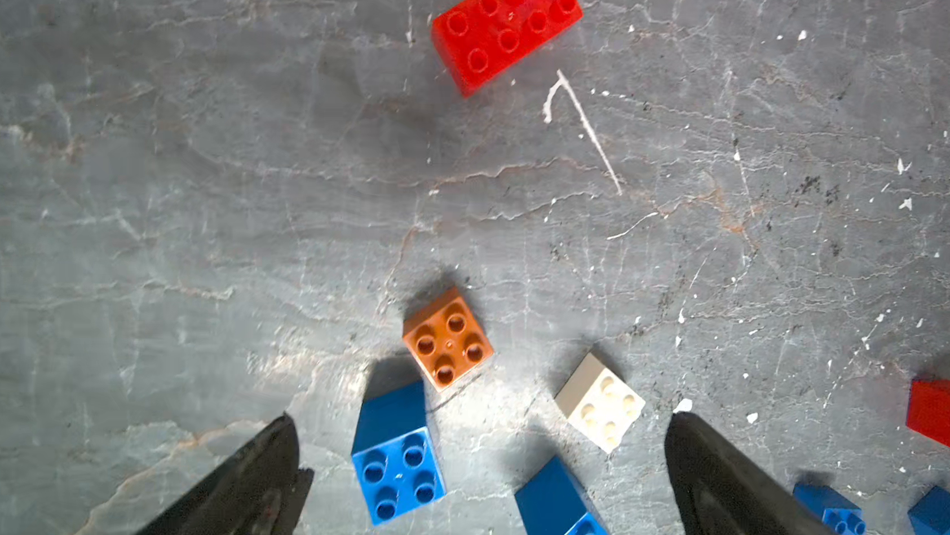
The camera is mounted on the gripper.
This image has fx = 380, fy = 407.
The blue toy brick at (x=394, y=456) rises 0.04 m from the tabletop.
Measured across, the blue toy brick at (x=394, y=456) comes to 0.03 m.
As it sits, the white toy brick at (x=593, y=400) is 0.02 m tall.
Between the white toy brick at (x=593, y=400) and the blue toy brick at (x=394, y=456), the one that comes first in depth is the blue toy brick.
